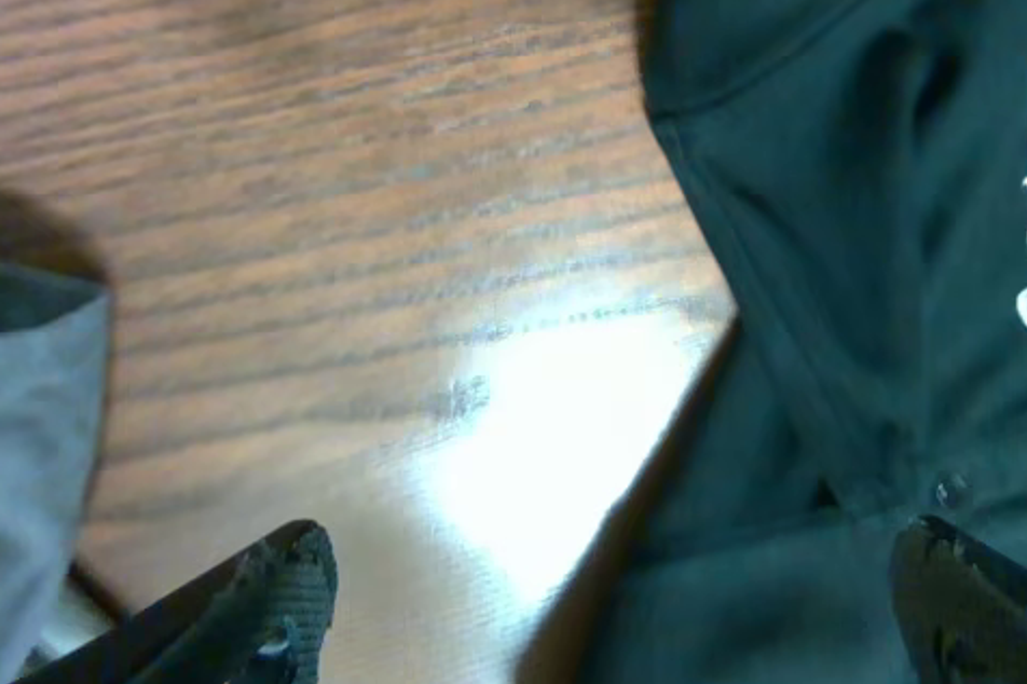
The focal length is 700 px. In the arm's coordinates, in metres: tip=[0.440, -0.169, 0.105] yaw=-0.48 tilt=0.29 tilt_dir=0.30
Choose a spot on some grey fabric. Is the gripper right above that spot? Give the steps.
Grey fabric: pixel (14, 337)
Spot straight below the gripper: (533, 326)
Error right in the image ≈ -0.113 m
Error up in the image ≈ 0.011 m
Image right, in the arm's axes = (cos(yaw), sin(yaw)) = (cos(-0.48), sin(-0.48)) = (0.887, -0.462)
Image up, in the arm's axes = (-sin(yaw), cos(yaw)) = (0.462, 0.887)
Move = error right × image right + error up × image up = -0.113 × (0.887, -0.462) + 0.011 × (0.462, 0.887) = (-0.095, 0.062) m
Goal = tip + move = (0.440, -0.169) + (-0.095, 0.062) = (0.345, -0.107) m
Distance to move = √((-0.095)² + 0.062²) = 0.113 m
Lined up (within 0.02 m)? 0.113 ≥ 0.02, so no
